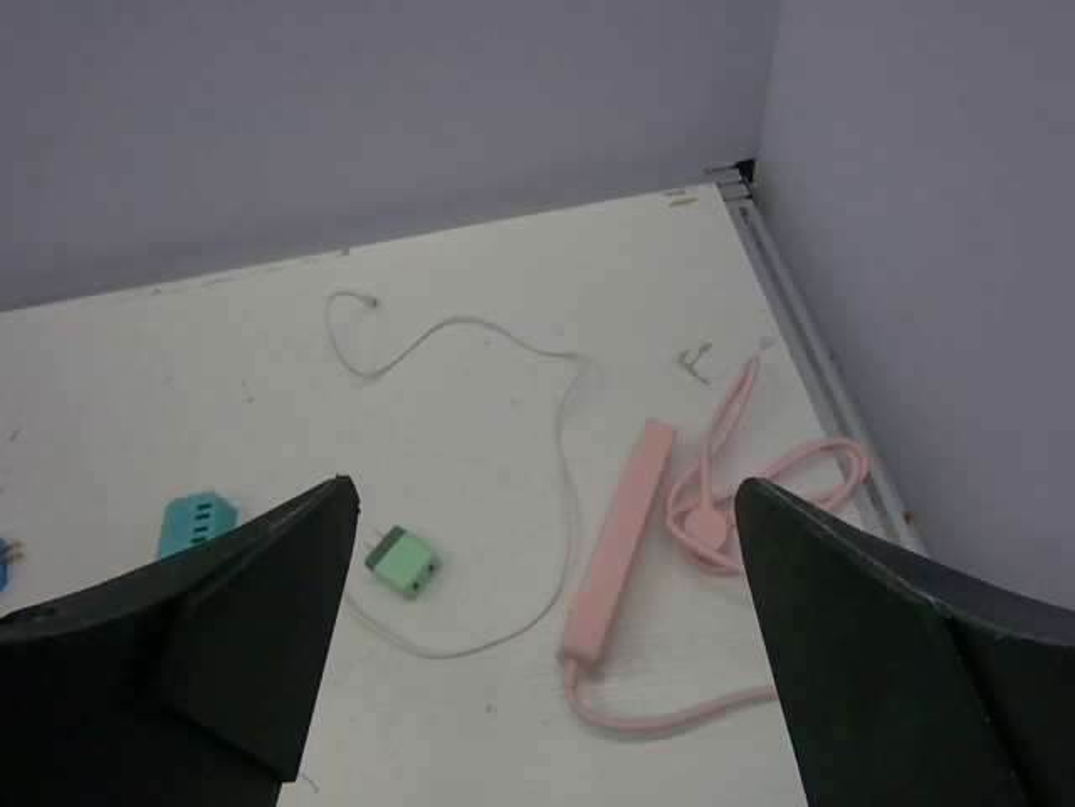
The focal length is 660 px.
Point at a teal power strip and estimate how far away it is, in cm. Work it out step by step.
Pixel: (199, 516)
Endpoints: (161, 531), (230, 506)
Size in pixels = sqrt((230 - 161)^2 + (531 - 506)^2) = 73 px
Physical size: about 5.9 cm
Distance = focal length * physical size / size in pixels = 660 * 5.9 / 73 = 53.3 cm
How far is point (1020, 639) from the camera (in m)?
0.060
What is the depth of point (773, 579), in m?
0.125
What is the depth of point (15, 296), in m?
0.827
